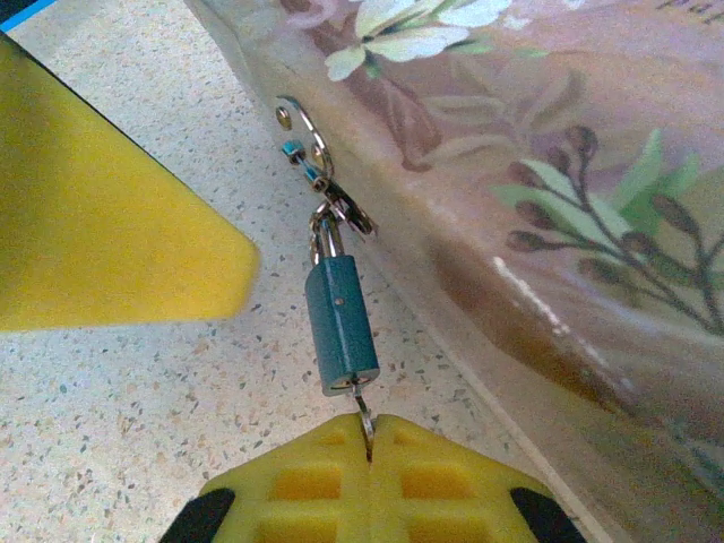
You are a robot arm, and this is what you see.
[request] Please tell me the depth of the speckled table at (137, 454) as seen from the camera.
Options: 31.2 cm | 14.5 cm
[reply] 14.5 cm
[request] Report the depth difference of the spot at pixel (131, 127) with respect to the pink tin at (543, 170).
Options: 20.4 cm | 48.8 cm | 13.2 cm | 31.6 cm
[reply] 20.4 cm
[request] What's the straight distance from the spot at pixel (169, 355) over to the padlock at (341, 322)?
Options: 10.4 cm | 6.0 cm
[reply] 10.4 cm
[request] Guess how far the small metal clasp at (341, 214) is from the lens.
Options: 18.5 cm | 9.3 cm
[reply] 9.3 cm
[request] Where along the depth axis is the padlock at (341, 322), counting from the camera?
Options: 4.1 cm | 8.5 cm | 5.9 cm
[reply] 8.5 cm
